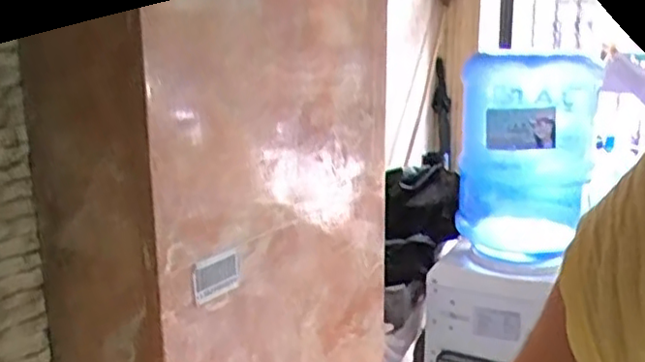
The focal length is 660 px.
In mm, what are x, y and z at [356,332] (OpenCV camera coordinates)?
(44, 192, 833)

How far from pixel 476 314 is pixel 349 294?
0.52 m

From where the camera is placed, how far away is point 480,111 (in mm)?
1342

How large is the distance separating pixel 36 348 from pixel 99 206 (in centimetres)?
18.8

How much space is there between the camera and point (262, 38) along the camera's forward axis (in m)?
0.64

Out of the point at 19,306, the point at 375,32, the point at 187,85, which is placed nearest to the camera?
the point at 187,85

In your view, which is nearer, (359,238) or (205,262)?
(205,262)

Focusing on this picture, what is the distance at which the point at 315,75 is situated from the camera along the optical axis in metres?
0.70

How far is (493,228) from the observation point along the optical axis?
1287 mm

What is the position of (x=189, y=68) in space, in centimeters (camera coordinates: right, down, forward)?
(-10.9, -9.3, 53.9)

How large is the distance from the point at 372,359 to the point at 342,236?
0.20 meters

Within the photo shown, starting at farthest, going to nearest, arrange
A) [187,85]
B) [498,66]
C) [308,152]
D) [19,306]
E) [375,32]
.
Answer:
[498,66], [375,32], [308,152], [19,306], [187,85]

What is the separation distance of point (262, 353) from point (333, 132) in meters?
0.25

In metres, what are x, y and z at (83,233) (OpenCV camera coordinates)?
(-0.208, 0.046, 0.573)

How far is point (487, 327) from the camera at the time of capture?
1227 millimetres

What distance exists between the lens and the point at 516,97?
4.470ft

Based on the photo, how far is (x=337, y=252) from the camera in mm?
782

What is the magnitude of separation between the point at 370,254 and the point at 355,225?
0.06 metres

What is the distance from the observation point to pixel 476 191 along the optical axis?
51.21 inches

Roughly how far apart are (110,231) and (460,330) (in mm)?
838

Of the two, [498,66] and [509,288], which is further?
[498,66]

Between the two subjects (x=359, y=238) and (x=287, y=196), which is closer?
(x=287, y=196)

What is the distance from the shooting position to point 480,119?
1.35 metres
